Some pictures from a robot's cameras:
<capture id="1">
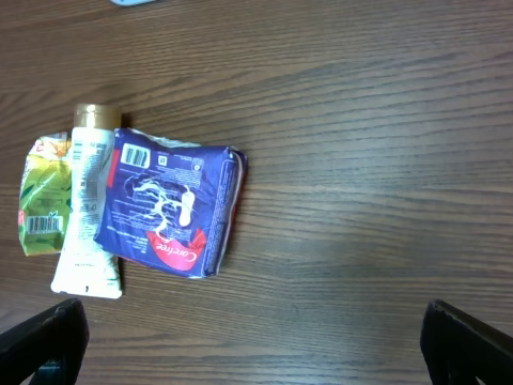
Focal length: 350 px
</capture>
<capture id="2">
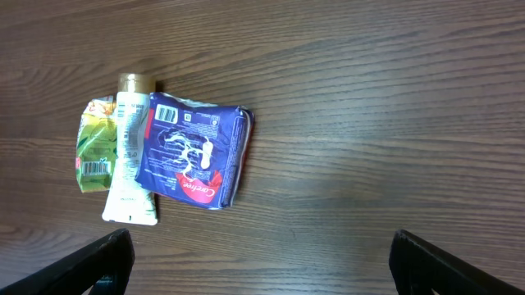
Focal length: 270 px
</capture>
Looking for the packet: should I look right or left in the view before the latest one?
Left.
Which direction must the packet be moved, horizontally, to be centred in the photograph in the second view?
Right.
